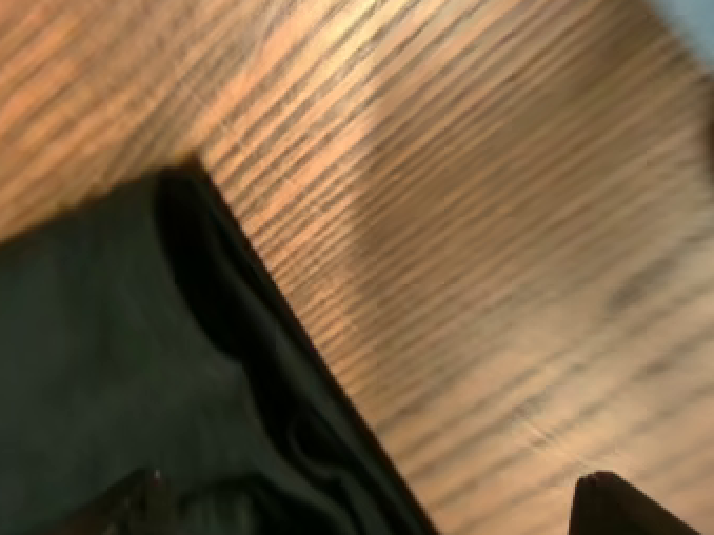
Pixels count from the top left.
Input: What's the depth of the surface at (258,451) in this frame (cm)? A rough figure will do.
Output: about 19 centimetres
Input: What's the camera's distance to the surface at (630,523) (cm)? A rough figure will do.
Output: about 8 centimetres
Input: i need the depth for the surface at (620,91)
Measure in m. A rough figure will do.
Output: about 0.13 metres
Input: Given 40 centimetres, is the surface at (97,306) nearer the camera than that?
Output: yes
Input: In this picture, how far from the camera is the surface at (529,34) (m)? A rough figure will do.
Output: about 0.13 metres
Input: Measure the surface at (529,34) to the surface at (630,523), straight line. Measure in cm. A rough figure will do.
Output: about 9 centimetres
